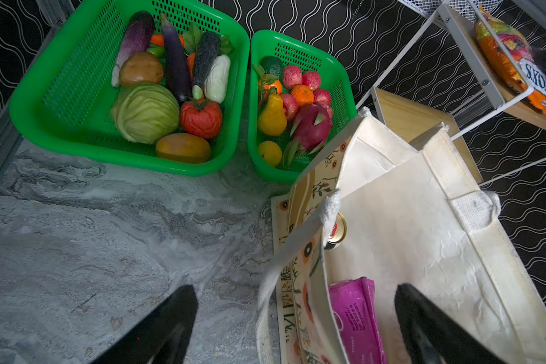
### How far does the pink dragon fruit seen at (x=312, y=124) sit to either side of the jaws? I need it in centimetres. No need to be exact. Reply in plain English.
The off-center distance of the pink dragon fruit seen at (x=312, y=124) from the gripper centerline is 4cm right.

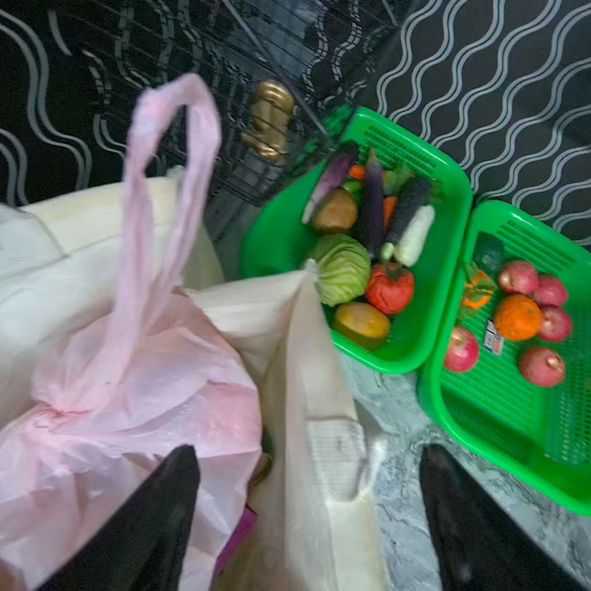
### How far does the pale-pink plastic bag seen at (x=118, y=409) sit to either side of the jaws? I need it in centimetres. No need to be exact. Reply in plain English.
The off-center distance of the pale-pink plastic bag seen at (x=118, y=409) from the gripper centerline is 11cm left.

